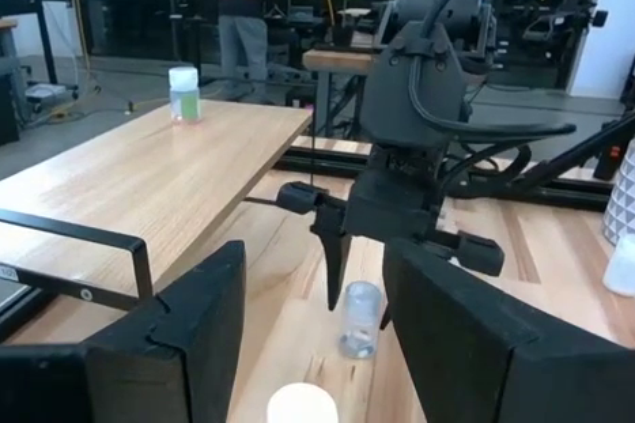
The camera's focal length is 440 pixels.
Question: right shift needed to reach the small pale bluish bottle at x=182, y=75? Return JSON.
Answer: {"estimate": false}

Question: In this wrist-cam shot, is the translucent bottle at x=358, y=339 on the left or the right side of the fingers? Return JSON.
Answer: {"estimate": "right"}

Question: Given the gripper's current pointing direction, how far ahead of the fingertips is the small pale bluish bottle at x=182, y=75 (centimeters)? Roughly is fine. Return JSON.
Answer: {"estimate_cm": 42}

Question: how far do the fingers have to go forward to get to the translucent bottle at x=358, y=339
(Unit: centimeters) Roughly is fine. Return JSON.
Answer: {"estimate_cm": 22}

